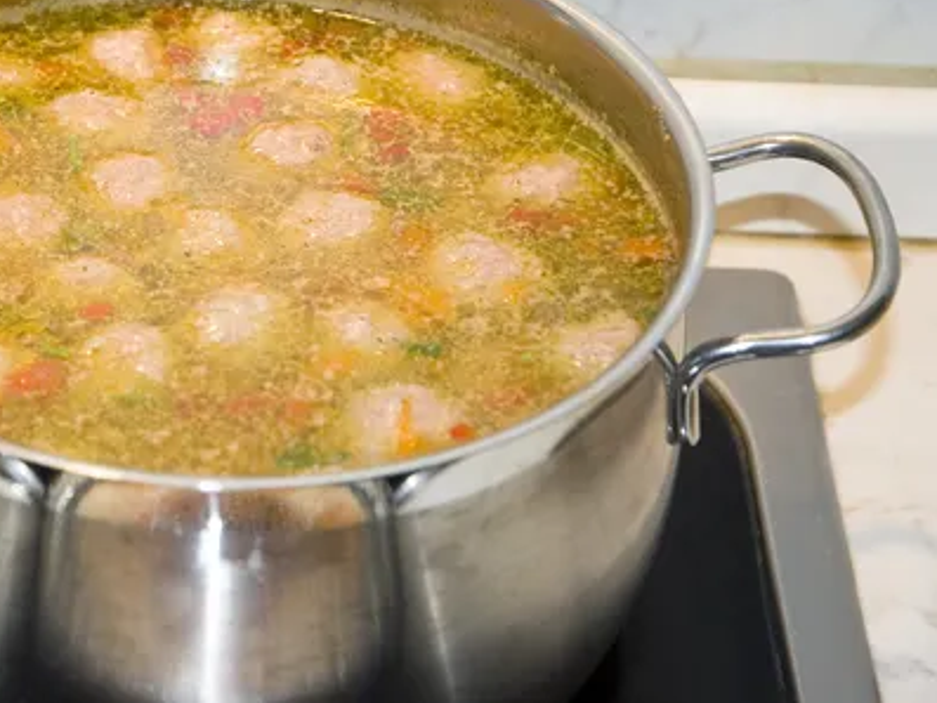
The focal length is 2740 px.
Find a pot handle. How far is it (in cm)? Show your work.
Location: (794, 336)
Opposite edges: (695, 442), (860, 161)
Apparent size = √((860 - 695)² + (442 - 161)²) = 326 px
True size ≈ 7.9 cm
Depth = focal length · true size / apparent size = 2740 · 7.9 / 326 = 66.4 cm
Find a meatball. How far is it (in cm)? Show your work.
Location: (400, 421)
Opposite edges: (348, 425), (456, 416)
Apparent size = √((456 - 348)² + (425 - 416)²) = 108 px
True size ≈ 2.7 cm
Depth = focal length · true size / apparent size = 2740 · 2.7 / 108 = 68.5 cm
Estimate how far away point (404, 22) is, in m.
0.823
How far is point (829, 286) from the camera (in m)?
0.916
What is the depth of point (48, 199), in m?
0.774
